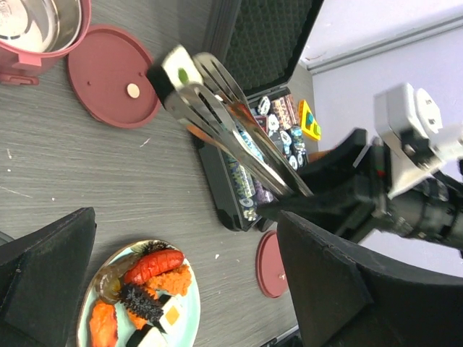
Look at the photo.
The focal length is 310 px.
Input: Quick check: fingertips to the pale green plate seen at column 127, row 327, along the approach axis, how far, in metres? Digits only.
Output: 0.025
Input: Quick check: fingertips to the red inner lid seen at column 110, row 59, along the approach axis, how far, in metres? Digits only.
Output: 0.317
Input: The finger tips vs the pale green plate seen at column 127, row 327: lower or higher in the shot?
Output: higher
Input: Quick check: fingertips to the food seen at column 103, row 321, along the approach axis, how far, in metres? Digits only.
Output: 0.018
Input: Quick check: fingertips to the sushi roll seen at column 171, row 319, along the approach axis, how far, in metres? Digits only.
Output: 0.040
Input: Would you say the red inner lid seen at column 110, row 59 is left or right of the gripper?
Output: left
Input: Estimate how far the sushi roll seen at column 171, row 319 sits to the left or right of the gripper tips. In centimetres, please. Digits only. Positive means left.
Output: 2.2
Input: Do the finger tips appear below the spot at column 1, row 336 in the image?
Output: no
